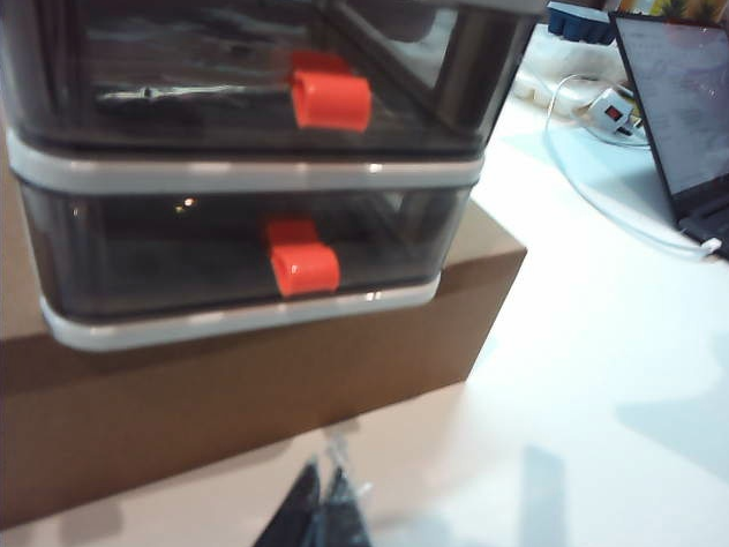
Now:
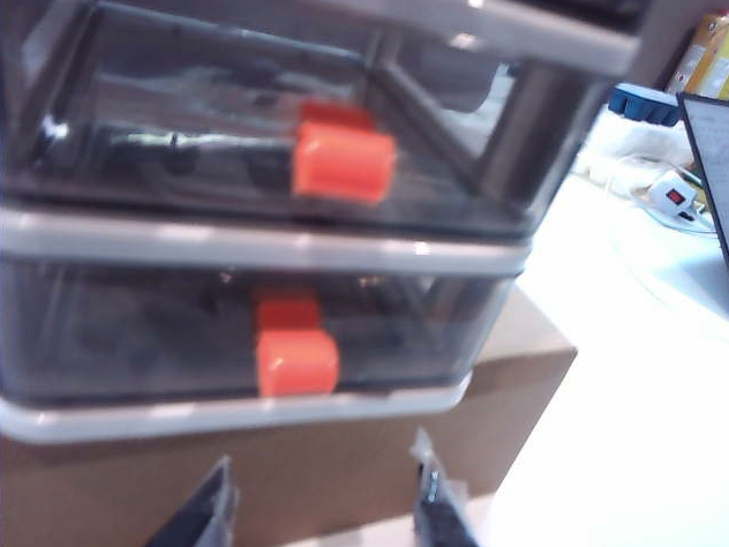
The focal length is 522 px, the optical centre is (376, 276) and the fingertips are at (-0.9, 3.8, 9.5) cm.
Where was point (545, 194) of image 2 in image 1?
[490, 115]
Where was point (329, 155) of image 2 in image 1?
[323, 95]
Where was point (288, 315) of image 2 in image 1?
[292, 231]
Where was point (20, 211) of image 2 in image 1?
[75, 158]
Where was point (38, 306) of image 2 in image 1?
[90, 236]
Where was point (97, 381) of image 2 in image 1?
[142, 297]
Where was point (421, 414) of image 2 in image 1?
[403, 309]
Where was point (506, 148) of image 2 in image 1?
[455, 78]
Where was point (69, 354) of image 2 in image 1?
[118, 276]
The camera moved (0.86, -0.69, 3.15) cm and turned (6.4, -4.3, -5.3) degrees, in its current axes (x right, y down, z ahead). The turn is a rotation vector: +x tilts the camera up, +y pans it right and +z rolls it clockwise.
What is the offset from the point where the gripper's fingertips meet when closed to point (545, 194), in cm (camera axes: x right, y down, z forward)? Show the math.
Match in image 1: (490, 115)
Lens distortion: small
With the camera's turn undone = (490, 115) rotated by (-6.4, 4.3, 5.3) degrees = (540, 187)
Parallax in y = 187 - 194 = -7 px, too small to triangulate
Estimated depth ≈ 13.6 cm
Right of the camera = (x - centre x) · depth / focal length = (545 - 376) · 13.6 / 522 = 4.4 cm
Down from the camera = (y - centre y) · depth / focal length = (194 - 276) · 13.6 / 522 = -2.1 cm
Offset = (right, down, depth) - fingertips = (4.4, -2.1, 13.6) - (-0.9, 3.8, 9.5) = (5.3, -5.9, 4.1) cm
If I closed now, would that point be between the fingertips? no
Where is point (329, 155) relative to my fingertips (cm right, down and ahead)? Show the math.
Match in image 1: (323, 95)
Lens distortion: small
With the camera's turn undone = (323, 95) rotated by (-6.4, 4.3, 5.3) degrees = (377, 156)
Parallax in x = 377 - 329 = 48 px
Pixels from centre = 377 - 376 = 1 px
Depth = (focal length · move right - pixels from centre · move ahead) / parallax = (522 · 0.86 - 1 · 3.15) / 48 = (448.92 - 3.15) / 48 = 445.77 / 48 = 9.3 cm
Right of the camera = (x - centre x) · depth / focal length = (329 - 376) · 9.3 / 522 = -0.8 cm
Down from the camera = (y - centre y) · depth / focal length = (155 - 276) · 9.3 / 522 = -2.2 cm
Offset = (right, down, depth) - fingertips = (-0.8, -2.2, 9.3) - (-0.9, 3.8, 9.5) = (0.1, -6.0, -0.2) cm
If I closed now, would that point be between the fingertips? no
